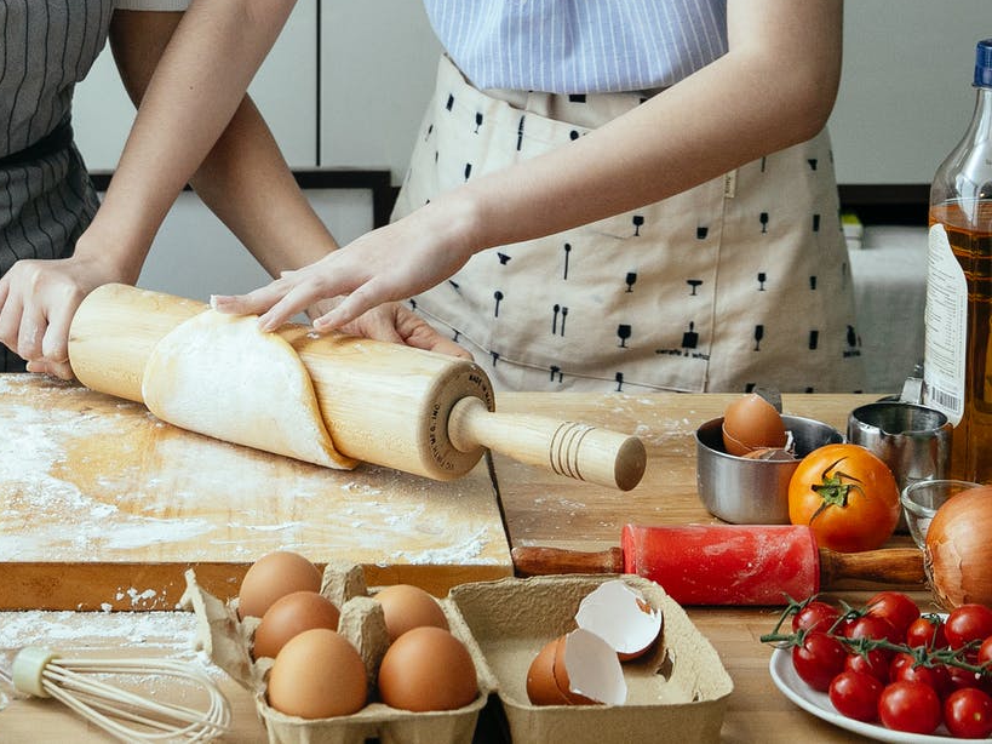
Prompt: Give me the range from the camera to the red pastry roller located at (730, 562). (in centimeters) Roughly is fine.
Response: 112cm.

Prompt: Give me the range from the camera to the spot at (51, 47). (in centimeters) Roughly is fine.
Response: 150cm.

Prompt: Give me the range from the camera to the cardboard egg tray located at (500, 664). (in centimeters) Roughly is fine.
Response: 105cm.

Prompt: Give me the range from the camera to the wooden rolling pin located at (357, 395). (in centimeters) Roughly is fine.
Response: 126cm.

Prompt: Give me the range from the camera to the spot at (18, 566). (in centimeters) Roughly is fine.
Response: 115cm.

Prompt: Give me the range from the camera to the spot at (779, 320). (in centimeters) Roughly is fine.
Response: 164cm.

